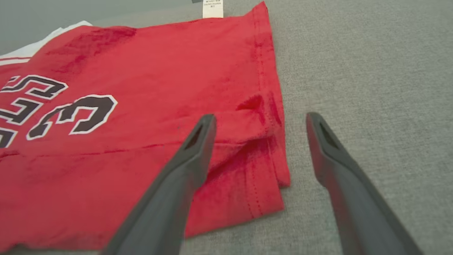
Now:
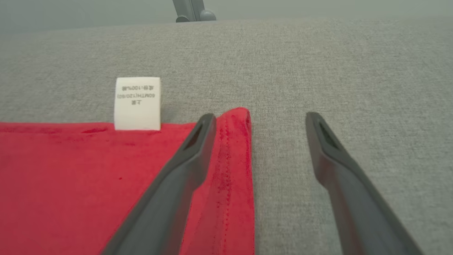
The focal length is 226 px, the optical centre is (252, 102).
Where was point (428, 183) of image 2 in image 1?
[373, 33]
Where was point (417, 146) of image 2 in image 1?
[368, 22]
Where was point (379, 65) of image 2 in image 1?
out of view
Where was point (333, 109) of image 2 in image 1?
[321, 16]
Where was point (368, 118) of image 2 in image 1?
[341, 17]
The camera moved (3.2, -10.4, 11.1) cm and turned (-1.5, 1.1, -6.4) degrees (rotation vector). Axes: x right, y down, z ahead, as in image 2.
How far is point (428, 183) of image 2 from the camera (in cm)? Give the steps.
In image 1: (373, 33)
Lens distortion: small
Without the rotation = (373, 33) rotated by (1.5, -1.1, 6.4) degrees = (376, 41)
Disparity in y = 41 - 183 = -142 px
Pixels from centre = 41 - 102 = -61 px
Depth = (focal length * move down - pixels from centre * move ahead) / disparity = (226 * (-10.4) - (-61) * 11.1) / (-142) = (-2350.4 - (-677.1)) / (-142) = -1673.3 / (-142) = 11.8 cm
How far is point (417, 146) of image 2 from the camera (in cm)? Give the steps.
In image 1: (368, 22)
Lens distortion: small
Without the rotation = (368, 22) rotated by (1.5, -1.1, 6.4) degrees = (372, 29)
Disparity in y = 29 - 146 = -117 px
Pixels from centre = 29 - 102 = -73 px
Depth = (focal length * move down - pixels from centre * move ahead) / disparity = (226 * (-10.4) - (-73) * 11.1) / (-117) = (-2350.4 - (-810.3)) / (-117) = -1540.1 / (-117) = 13.2 cm
